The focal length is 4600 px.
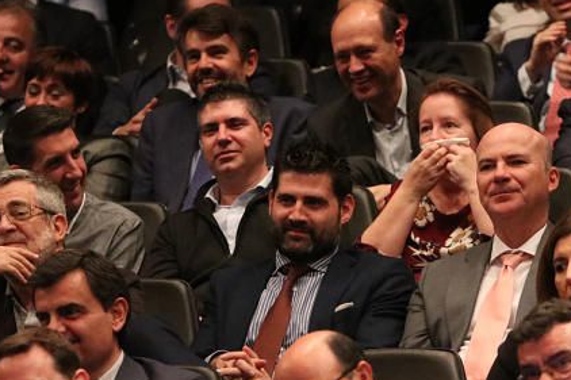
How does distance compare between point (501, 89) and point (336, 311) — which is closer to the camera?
point (336, 311)

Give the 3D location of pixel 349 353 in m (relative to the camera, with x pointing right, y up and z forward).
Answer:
(0.12, -0.30, 8.39)

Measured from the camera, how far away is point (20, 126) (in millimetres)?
11280

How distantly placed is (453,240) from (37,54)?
2.55 metres

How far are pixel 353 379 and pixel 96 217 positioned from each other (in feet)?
9.55

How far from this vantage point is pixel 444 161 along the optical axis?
10.4m

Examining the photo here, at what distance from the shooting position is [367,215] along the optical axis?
10.9m

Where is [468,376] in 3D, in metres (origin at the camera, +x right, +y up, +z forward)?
(0.39, -0.39, 9.67)

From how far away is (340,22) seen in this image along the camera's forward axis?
1205cm

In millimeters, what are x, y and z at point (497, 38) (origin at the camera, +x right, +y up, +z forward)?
(626, 448, 13604)

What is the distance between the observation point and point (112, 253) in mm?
11048

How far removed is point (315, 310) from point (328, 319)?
0.25ft

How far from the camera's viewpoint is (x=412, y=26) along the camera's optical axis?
1348 centimetres

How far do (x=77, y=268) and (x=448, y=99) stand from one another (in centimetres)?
195

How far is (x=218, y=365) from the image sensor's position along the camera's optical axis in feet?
31.2

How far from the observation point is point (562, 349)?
8.02 metres

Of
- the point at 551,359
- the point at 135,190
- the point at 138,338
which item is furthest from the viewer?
the point at 135,190

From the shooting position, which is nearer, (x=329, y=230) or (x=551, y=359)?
(x=551, y=359)

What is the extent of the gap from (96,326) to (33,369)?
25.8 inches

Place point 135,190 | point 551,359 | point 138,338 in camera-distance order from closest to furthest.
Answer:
point 551,359 < point 138,338 < point 135,190

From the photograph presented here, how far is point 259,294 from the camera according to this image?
10242mm

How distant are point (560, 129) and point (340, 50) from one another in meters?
0.63

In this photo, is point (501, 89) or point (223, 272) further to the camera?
point (501, 89)
